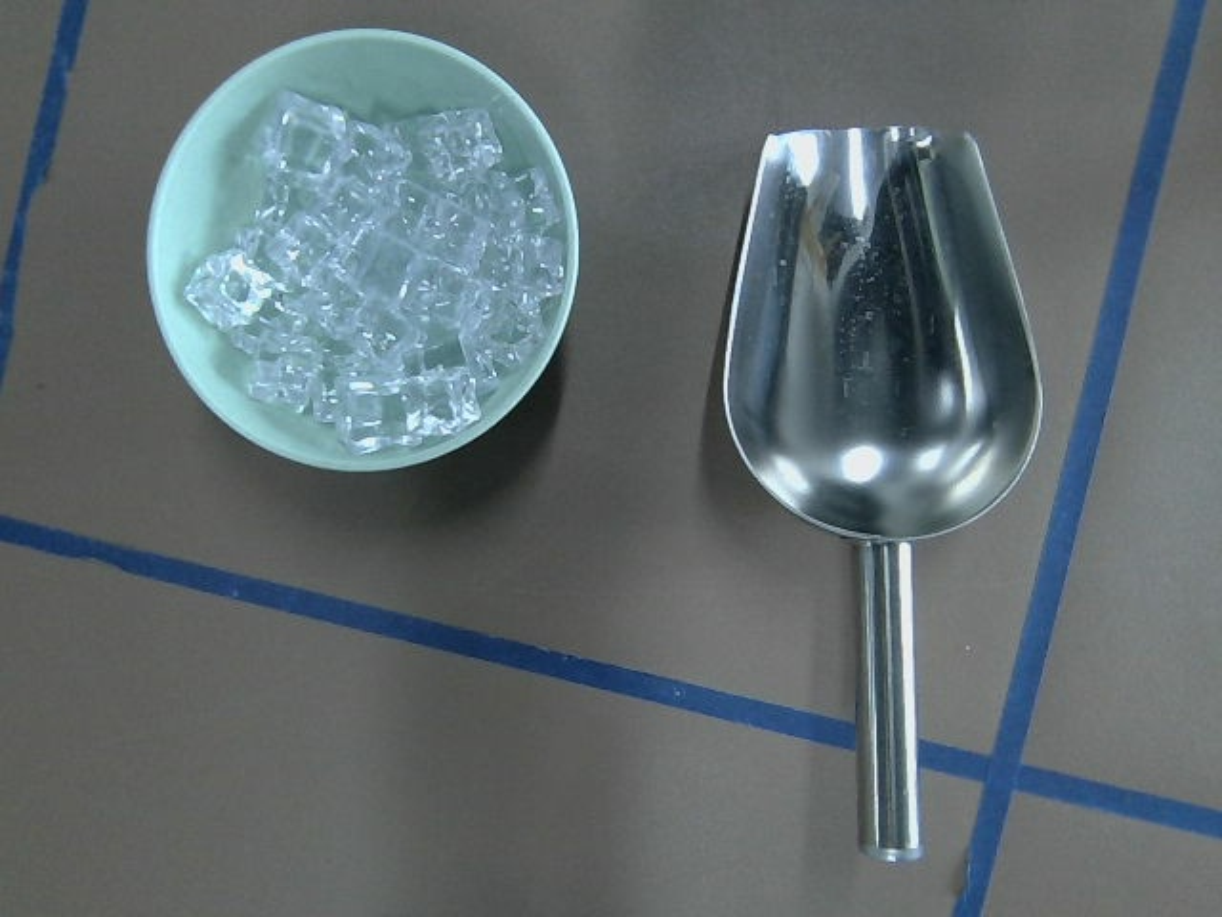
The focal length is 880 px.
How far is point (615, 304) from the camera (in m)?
0.322
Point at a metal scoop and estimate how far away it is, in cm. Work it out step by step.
Location: (883, 344)
Endpoints: (883, 128), (883, 858)
Apparent size = 858 - 128 = 730 px
True size: about 23.5 cm
Distance = focal length * true size / apparent size = 880 * 23.5 / 730 = 28.3 cm
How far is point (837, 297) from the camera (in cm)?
29.3
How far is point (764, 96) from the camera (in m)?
0.318
